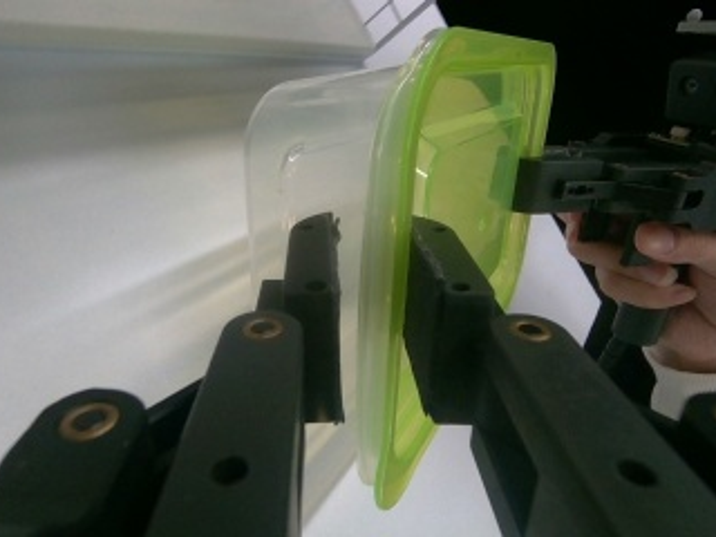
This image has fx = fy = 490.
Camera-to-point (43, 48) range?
16.4 cm
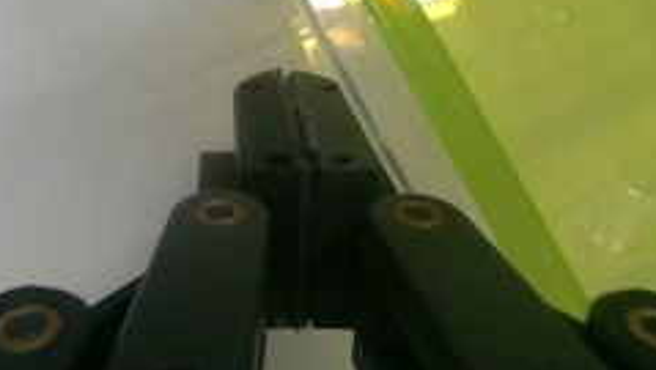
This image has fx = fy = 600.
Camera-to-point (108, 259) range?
10.5 cm
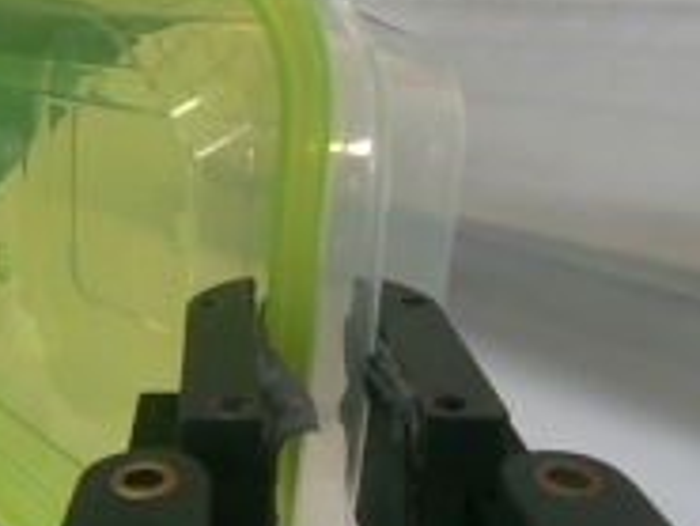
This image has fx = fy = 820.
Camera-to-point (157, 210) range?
17.3 cm
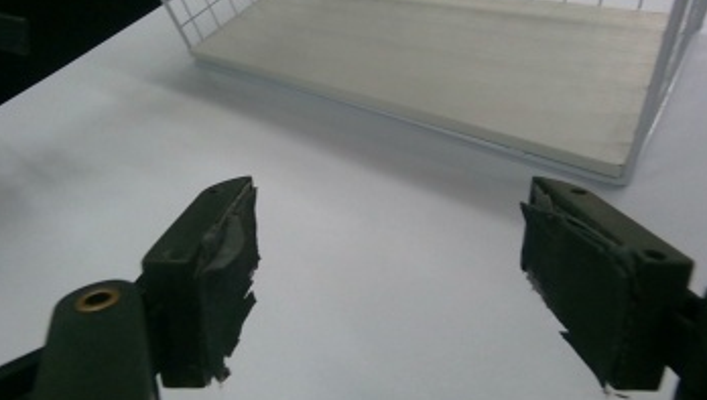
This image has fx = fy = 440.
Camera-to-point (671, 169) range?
22.8 cm
